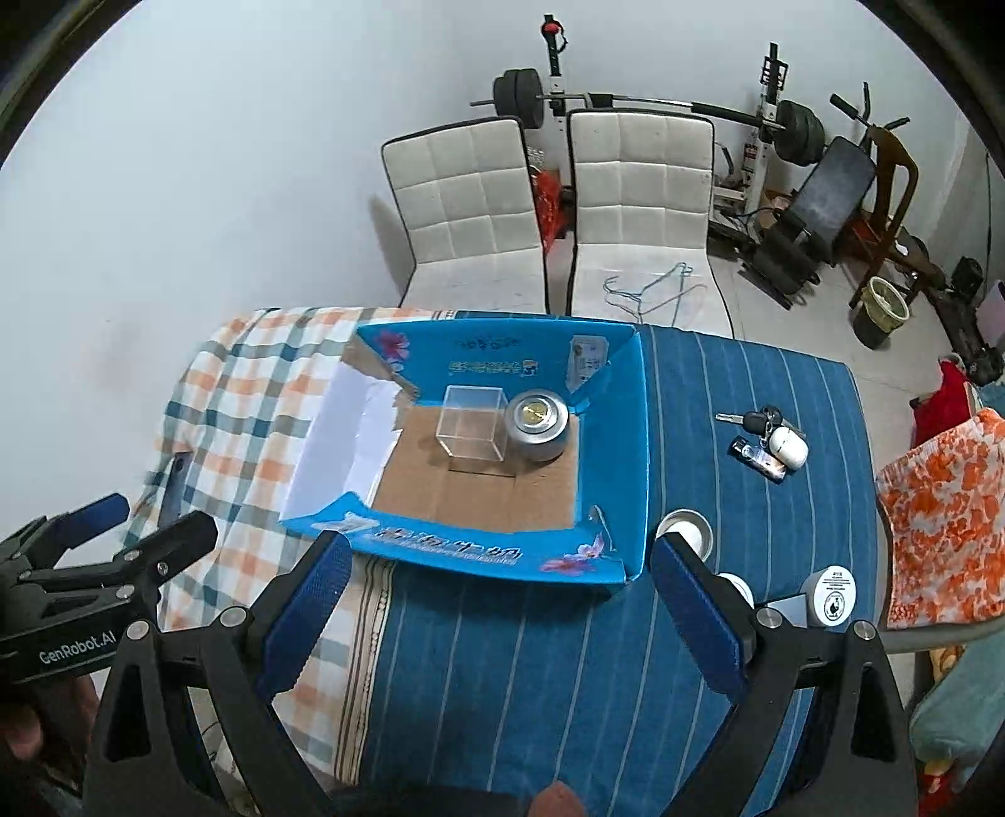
1. What width must the gripper clear to close on the silver round tin near (535, 415)?
A. 121mm
B. 64mm
B.
2. How much distance separates the camera from the silver round tin near (535, 415)?
A. 180mm
B. 587mm
C. 267mm
D. 396mm
D.
3. How far does the camera sit from the blue cardboard box near (364, 466)?
A. 260mm
B. 151mm
C. 450mm
D. 778mm
C.
4. For the log: distance between the silver round tin near (535, 415) and the blue cardboard box near (364, 466)?
A. 216mm
B. 427mm
C. 110mm
A.
